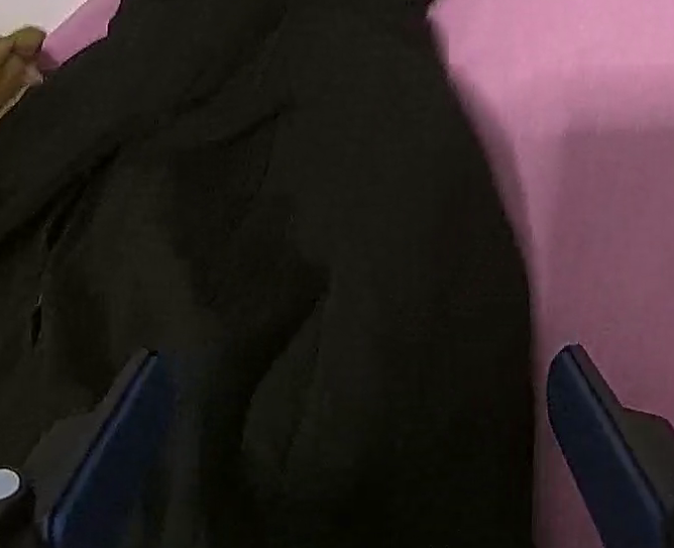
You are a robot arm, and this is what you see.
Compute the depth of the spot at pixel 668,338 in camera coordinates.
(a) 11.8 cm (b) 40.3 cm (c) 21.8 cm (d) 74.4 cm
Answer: a
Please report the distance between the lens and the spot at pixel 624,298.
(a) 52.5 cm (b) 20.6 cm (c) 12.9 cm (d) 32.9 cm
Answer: c
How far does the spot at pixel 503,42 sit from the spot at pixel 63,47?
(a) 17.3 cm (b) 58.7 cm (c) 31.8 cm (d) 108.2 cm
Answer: b
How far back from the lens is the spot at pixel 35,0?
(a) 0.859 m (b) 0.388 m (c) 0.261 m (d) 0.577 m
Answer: d
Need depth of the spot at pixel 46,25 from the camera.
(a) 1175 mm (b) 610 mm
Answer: b
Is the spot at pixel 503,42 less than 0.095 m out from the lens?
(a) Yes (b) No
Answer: b
